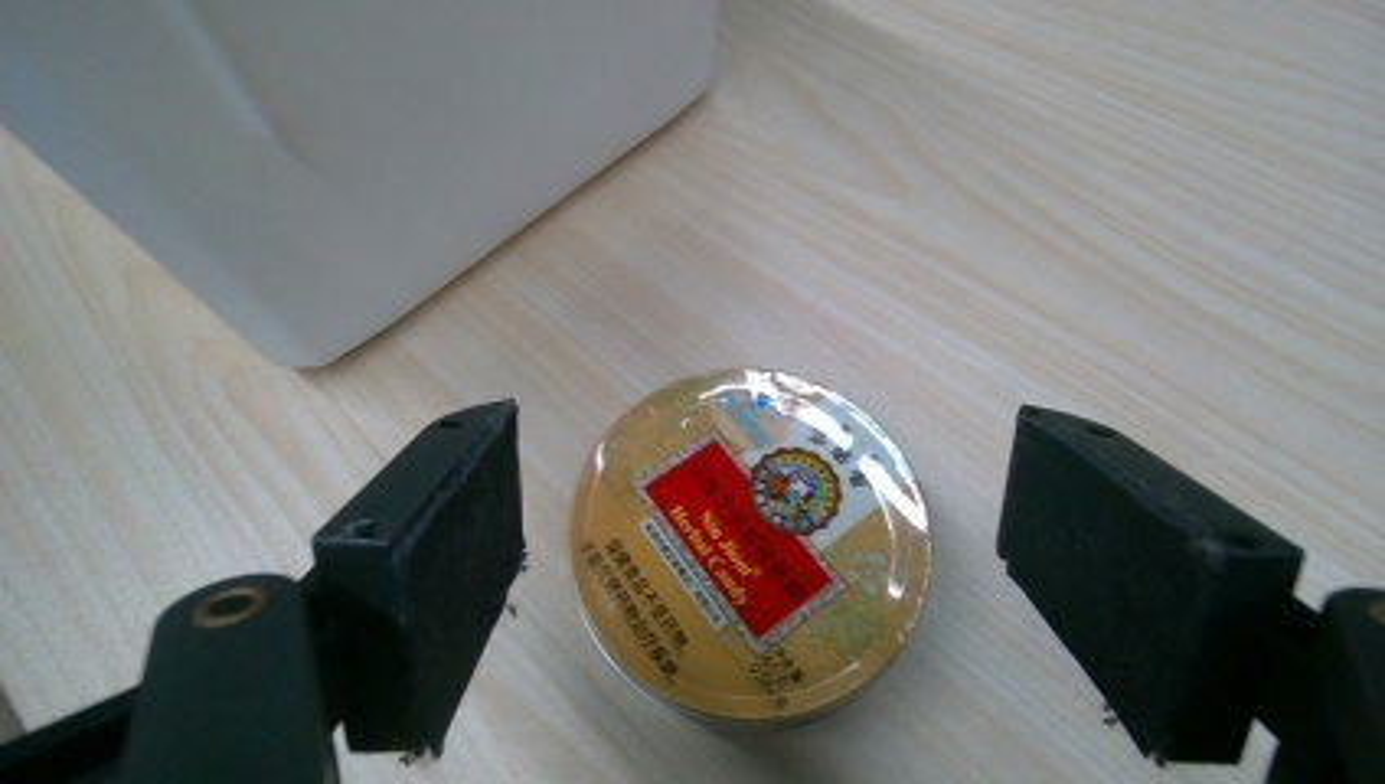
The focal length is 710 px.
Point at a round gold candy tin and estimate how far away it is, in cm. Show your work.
Position in the image: (749, 540)
Endpoints: (576, 547), (929, 547)
Size in the image = 929 - 576 = 353 px
Real size: about 6.6 cm
Depth = focal length * real size / size in the image = 710 * 6.6 / 353 = 13.3 cm
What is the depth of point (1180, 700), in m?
0.07
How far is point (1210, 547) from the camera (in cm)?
6.5
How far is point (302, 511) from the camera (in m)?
0.17
